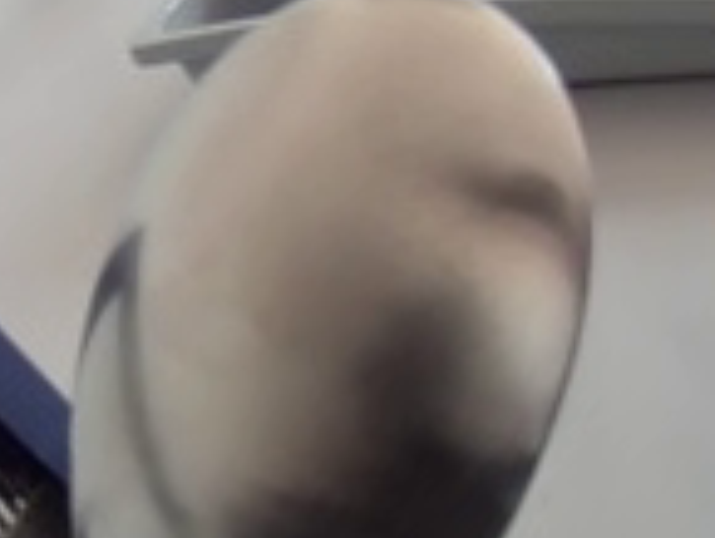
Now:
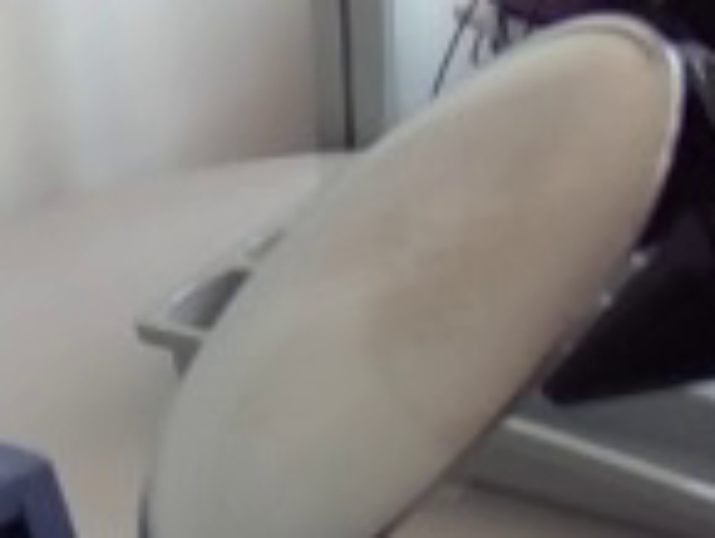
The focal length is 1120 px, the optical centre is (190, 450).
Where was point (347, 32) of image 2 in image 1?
out of view
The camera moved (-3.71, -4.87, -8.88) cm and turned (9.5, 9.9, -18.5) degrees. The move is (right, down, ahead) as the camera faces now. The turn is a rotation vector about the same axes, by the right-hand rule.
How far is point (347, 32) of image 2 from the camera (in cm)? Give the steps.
In image 1: out of view, so can't triangulate
Estimated depth ~ 93.8 cm
